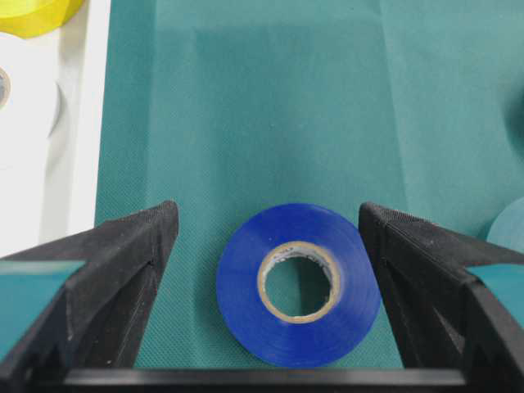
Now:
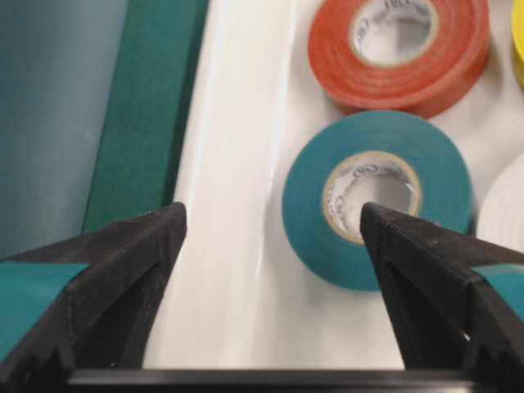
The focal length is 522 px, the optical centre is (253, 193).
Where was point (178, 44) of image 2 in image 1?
out of view
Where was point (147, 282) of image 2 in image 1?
on the gripper
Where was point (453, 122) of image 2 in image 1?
out of view
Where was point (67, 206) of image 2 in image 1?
out of view
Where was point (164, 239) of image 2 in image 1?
on the gripper
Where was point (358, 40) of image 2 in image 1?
out of view
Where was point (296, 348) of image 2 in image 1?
out of view
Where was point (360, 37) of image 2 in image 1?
out of view
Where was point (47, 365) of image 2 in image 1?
on the gripper
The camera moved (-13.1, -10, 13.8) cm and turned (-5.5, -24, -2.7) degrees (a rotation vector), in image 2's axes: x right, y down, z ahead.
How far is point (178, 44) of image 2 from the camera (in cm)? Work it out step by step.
Same point in image 1: out of view, so can't triangulate
Estimated depth ≈ 27.6 cm
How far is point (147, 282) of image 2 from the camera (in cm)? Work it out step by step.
Same point in image 1: it moves with the camera, so can't triangulate
Estimated depth ≈ 14.1 cm
